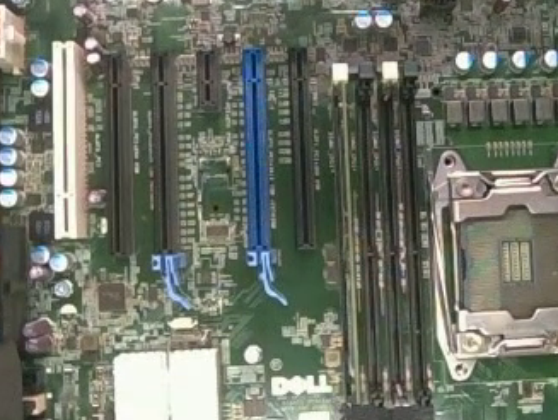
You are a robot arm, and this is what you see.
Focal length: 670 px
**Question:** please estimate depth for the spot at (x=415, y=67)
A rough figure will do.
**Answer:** approx. 11 inches

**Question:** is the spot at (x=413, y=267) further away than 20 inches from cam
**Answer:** no

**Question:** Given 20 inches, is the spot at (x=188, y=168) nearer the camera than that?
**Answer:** yes

